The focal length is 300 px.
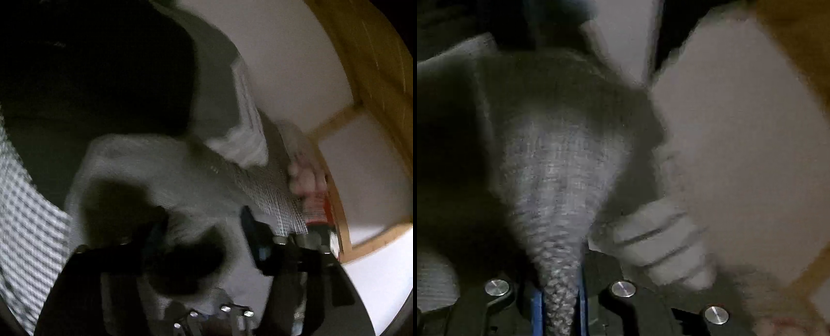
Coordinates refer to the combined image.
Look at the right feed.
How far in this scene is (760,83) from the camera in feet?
3.625

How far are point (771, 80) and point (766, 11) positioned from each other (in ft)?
0.916

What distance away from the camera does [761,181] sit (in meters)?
1.160

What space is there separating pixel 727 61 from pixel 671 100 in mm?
292

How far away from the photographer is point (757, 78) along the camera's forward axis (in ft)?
3.614

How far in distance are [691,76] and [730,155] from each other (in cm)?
34.3

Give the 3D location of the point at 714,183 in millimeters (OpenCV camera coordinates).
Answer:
(366, 61, 1158)

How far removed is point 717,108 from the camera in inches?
44.03

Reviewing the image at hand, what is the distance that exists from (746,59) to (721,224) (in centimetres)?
66.8

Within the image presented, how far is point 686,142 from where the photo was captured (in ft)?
3.724

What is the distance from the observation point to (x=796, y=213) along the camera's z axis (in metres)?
1.182

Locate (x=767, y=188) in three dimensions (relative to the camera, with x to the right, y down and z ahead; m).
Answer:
(0.621, 0.090, 1.165)

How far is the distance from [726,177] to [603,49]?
27.20 inches

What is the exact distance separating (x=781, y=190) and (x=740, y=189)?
204mm

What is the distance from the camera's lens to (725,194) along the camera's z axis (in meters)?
1.164

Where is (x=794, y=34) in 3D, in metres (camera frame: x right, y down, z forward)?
(0.711, -0.499, 0.957)

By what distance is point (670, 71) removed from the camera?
109.5 centimetres

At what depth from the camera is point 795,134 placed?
1136 mm
